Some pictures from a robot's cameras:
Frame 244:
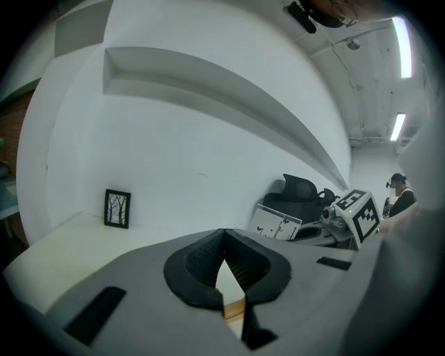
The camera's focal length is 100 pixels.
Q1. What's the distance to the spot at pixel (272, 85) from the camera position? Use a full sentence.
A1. The camera sees the spot at pixel (272, 85) at a depth of 41.8 centimeters.

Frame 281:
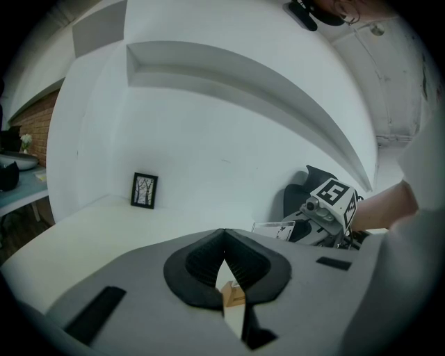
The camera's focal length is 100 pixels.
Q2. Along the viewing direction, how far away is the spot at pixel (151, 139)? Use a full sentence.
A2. From the viewpoint of this photo, the spot at pixel (151, 139) is 40.9 centimeters away.

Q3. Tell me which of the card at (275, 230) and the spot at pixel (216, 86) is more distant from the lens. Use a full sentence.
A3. Out of the card at (275, 230) and the spot at pixel (216, 86), the one further from the camera is the spot at pixel (216, 86).

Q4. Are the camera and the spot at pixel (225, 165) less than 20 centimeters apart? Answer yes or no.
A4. No.

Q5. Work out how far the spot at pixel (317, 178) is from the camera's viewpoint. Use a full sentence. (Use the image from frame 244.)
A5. Seen from the camera, the spot at pixel (317, 178) lies at a depth of 105.0 centimeters.

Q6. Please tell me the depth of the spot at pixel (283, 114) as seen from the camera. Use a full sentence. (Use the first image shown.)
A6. The camera is separated from the spot at pixel (283, 114) by 53.0 centimeters.

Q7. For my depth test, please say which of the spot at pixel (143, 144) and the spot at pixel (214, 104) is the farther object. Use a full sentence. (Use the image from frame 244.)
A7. Between the spot at pixel (143, 144) and the spot at pixel (214, 104), the greater distance from the camera belongs to the spot at pixel (214, 104).

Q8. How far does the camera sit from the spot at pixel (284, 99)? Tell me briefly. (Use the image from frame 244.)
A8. The depth of the spot at pixel (284, 99) is 45.9 centimeters.

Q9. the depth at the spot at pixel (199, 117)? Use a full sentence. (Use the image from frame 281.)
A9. The spot at pixel (199, 117) has a depth from the camera of 44.3 centimeters.

